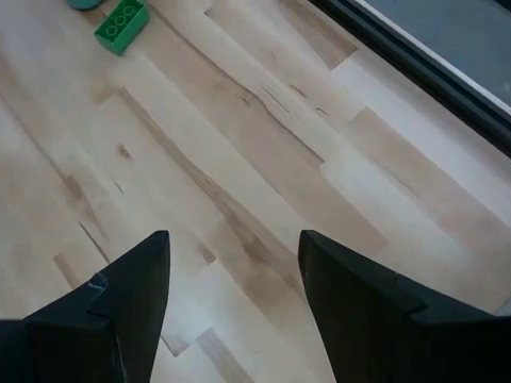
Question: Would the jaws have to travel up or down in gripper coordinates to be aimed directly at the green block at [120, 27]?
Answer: Shift up.

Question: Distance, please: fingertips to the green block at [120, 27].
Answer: Around 0.378 m, I'd say.

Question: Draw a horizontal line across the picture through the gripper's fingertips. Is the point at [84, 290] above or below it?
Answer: The point at [84, 290] appears below the gripper's fingertips in the picture.

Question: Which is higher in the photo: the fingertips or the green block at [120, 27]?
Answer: In the photo, the green block at [120, 27] appears higher than the fingertips.

